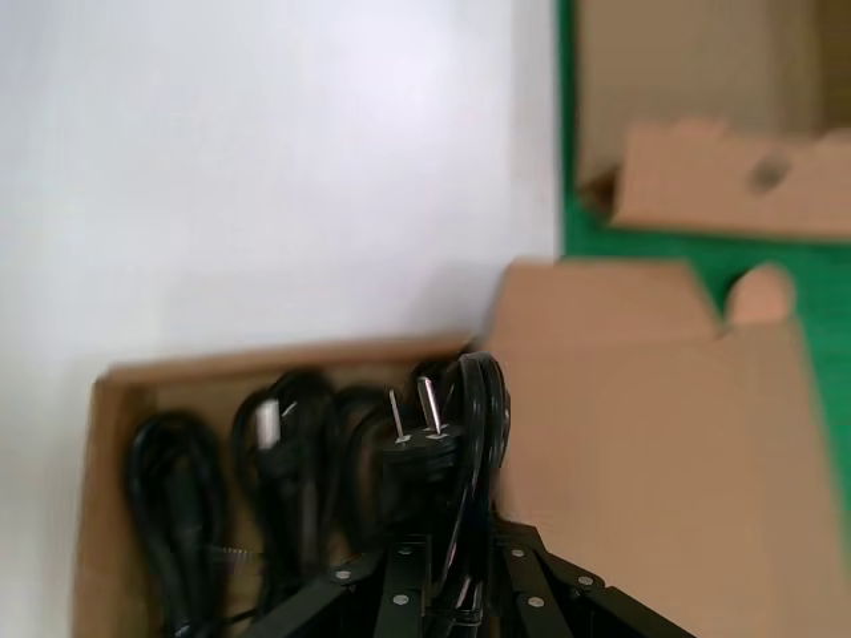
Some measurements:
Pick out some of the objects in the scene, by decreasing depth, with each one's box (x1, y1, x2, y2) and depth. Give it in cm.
brown cardboard box: [576, 0, 851, 241]; 35.2 cm
brown cardboard box: [73, 262, 851, 638]; 29.5 cm

